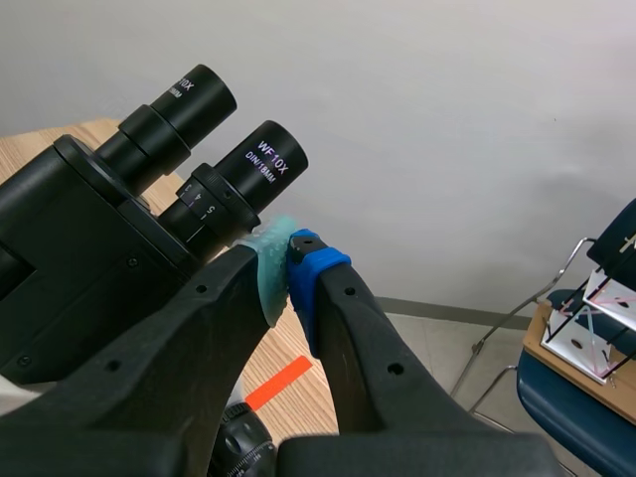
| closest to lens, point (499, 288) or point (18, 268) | point (18, 268) |
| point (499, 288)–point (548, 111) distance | 64.5 cm |
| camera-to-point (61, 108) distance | 99.3 cm |
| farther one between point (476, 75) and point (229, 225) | point (476, 75) |
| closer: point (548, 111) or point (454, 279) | point (548, 111) |
